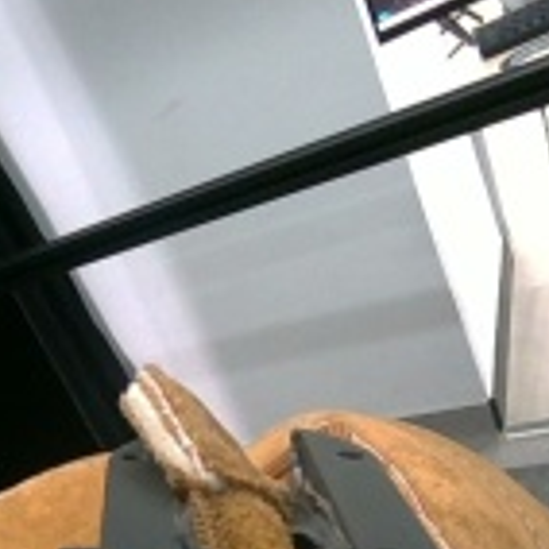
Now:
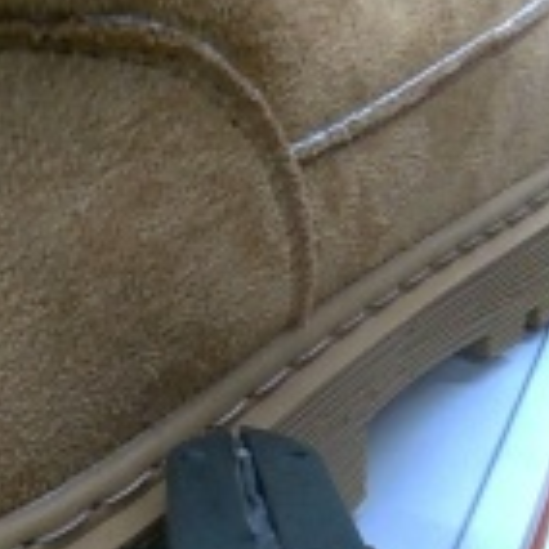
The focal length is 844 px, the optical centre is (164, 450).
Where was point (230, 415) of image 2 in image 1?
out of view
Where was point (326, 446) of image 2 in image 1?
out of view
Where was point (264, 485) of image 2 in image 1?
on the gripper
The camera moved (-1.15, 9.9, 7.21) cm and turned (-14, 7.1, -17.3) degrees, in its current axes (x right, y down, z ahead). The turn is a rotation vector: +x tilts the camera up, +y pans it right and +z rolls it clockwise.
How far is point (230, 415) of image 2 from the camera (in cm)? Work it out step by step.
Match in image 1: out of view, so can't triangulate
Estimated depth: about 11.5 cm
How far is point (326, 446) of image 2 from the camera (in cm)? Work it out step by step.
Match in image 1: out of view, so can't triangulate
Estimated depth: about 13.1 cm
